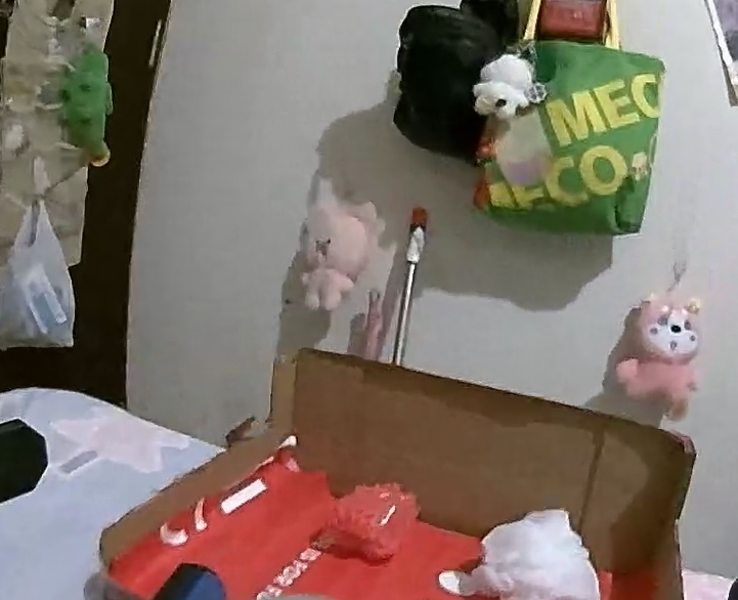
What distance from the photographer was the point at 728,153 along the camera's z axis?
1.158 m

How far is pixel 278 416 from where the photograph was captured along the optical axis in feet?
1.834

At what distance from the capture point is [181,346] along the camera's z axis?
164.6 cm

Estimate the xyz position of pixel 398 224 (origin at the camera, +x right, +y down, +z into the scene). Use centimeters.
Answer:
(6.4, -16.9, 141.4)

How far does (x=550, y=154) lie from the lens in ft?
3.646

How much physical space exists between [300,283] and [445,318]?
1.200ft

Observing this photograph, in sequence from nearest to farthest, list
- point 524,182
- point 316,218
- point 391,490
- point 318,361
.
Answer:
point 391,490 < point 318,361 < point 524,182 < point 316,218

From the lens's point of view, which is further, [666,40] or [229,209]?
[229,209]

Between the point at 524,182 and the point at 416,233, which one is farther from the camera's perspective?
the point at 416,233

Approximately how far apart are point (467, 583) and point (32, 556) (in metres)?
0.362

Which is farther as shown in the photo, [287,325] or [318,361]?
[287,325]

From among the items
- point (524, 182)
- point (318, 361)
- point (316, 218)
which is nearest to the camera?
point (318, 361)

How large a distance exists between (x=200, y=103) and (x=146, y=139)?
19.3 cm

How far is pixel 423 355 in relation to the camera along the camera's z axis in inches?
55.64

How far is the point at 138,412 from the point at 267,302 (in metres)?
0.544

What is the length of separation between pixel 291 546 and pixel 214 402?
1.204 m

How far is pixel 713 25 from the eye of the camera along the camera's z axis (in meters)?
1.151

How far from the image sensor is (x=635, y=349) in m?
1.245

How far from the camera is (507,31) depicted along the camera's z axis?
3.891 feet

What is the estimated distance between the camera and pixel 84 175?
4.693 feet

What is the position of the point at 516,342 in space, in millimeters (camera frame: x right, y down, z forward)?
(317, 89, 1336)

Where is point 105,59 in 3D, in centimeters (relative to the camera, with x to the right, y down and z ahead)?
(-64.2, -58.6, 135.3)

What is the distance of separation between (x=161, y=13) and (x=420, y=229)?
966 mm
